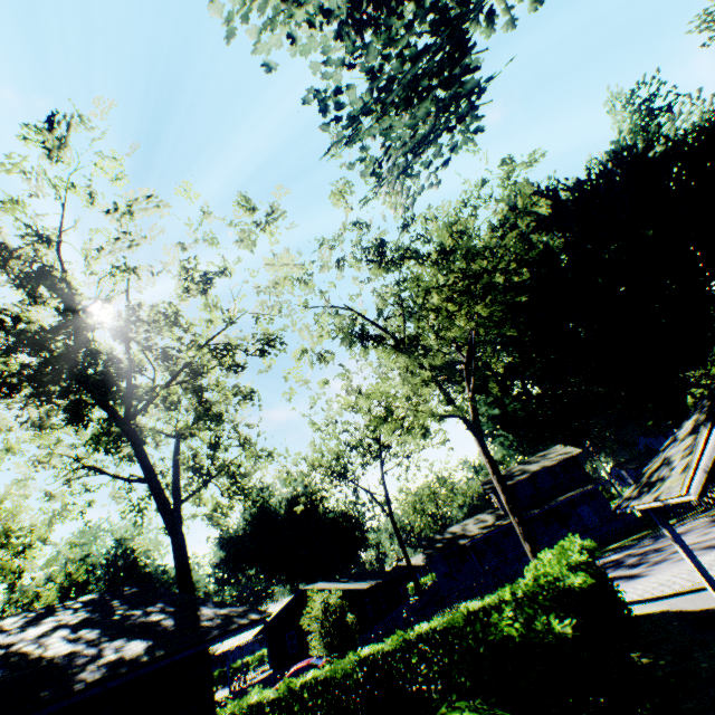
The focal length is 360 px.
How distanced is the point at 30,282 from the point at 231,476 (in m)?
11.1

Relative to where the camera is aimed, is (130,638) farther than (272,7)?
No

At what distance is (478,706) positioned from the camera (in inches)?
137

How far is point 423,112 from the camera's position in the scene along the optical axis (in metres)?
6.91

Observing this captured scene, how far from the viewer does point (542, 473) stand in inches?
1612

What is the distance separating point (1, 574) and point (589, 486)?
1791 inches

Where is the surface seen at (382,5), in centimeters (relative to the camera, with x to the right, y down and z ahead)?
(48, -676, 686)

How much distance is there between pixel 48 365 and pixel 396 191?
593 inches

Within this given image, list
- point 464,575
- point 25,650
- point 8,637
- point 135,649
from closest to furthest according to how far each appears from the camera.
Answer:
point 135,649, point 25,650, point 8,637, point 464,575

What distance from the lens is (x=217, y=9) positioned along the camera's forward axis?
7359 millimetres

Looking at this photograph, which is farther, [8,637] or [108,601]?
[108,601]

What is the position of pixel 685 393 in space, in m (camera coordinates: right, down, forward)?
(45.26, 5.01, 49.34)

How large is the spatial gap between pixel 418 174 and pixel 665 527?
452 inches

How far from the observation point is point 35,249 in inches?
502

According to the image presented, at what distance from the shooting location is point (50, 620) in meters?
7.92

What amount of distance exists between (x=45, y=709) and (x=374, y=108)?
1114 centimetres

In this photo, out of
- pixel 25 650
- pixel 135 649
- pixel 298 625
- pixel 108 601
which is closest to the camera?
pixel 135 649

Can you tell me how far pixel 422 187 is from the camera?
34.9 feet

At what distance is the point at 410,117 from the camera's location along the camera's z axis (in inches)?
296

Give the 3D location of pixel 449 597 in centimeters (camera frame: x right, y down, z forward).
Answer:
(1065, 2769, 4131)

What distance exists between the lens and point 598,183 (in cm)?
2758

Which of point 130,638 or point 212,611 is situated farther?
point 212,611

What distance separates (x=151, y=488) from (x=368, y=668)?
12156mm
